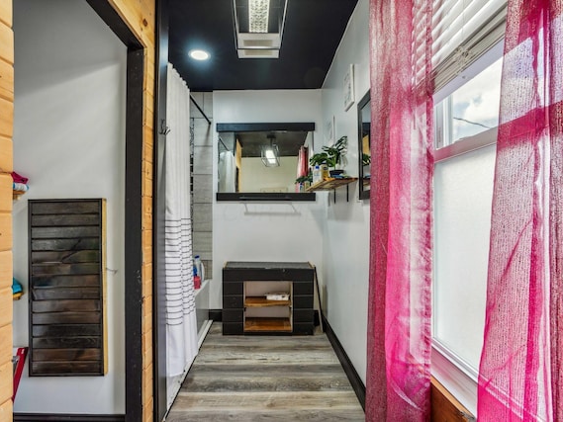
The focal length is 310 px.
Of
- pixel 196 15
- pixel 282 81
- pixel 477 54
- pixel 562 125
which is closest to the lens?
pixel 562 125

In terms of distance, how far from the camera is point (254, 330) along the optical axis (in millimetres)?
2876

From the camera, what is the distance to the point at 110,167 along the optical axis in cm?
158

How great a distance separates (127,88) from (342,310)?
81.1 inches

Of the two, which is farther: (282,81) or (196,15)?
(282,81)

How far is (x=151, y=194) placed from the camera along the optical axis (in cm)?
161

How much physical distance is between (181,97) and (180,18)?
550 millimetres

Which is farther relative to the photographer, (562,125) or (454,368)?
(454,368)

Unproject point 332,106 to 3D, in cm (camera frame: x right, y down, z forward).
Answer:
(45, -93, 274)

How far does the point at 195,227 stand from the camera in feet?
10.6

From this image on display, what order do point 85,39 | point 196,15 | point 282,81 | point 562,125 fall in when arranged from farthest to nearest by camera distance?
1. point 282,81
2. point 196,15
3. point 85,39
4. point 562,125

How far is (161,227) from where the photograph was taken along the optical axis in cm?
168

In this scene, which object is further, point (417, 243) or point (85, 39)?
point (85, 39)

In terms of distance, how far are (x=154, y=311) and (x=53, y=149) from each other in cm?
102

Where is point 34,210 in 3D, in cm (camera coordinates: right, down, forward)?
(-130, -1, 155)

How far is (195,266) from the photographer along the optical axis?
293 cm

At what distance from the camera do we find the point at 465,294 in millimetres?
1069

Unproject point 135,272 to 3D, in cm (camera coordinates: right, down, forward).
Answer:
(-73, 31, 150)

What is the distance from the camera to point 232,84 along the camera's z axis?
3.12m

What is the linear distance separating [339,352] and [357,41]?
7.31 feet

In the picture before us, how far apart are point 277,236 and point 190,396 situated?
1.74m

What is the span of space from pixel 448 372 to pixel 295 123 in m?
2.72

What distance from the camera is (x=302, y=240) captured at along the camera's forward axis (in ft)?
10.9
